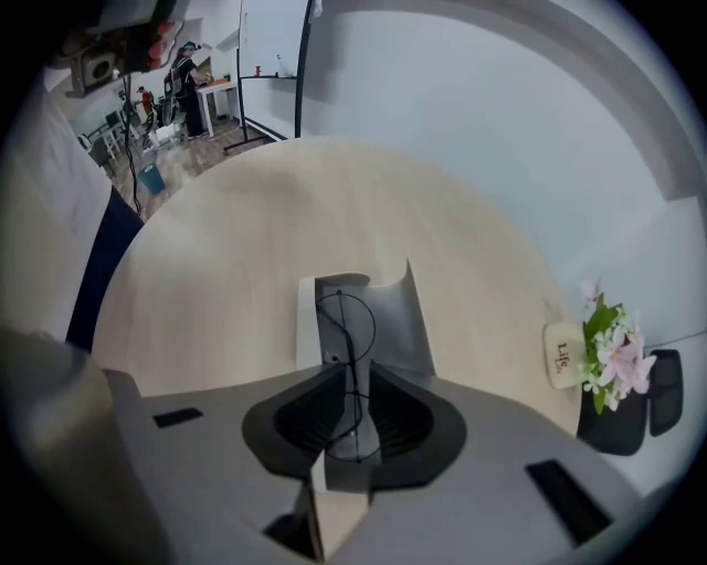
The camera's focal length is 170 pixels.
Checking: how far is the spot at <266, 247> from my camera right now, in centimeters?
15.1 cm.
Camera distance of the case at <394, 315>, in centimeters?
14.7 cm.
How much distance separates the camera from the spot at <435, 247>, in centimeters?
20.7 cm.
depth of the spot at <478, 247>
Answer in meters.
0.239 m.
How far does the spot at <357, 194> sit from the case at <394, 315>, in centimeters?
17.2 cm.
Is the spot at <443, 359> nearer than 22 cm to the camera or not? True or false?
True.
